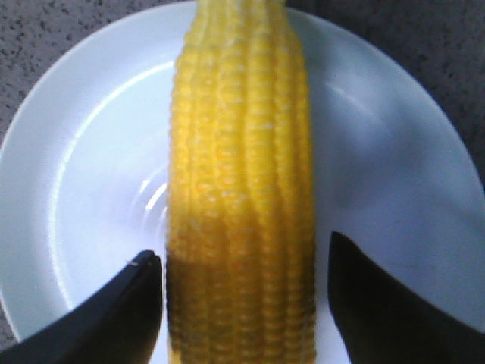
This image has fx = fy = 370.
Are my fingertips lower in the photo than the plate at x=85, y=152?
yes

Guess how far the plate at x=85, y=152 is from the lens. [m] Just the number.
0.156

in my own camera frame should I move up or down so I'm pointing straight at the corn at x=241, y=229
up

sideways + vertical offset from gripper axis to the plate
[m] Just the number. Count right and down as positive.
(-0.068, -0.024)

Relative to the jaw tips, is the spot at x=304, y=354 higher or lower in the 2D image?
lower

